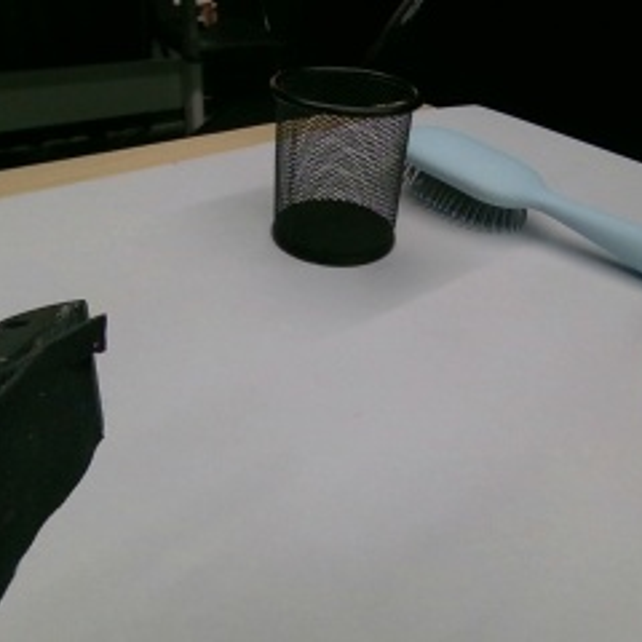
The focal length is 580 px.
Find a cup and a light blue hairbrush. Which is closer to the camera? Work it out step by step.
Cup: pixel (357, 196), depth ≈ 34.0 cm
Light blue hairbrush: pixel (474, 183), depth ≈ 40.4 cm
Depths: 34.0 < 40.4
Answer: cup
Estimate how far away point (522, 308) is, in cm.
34.7
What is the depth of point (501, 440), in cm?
25.9
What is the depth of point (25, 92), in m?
1.50
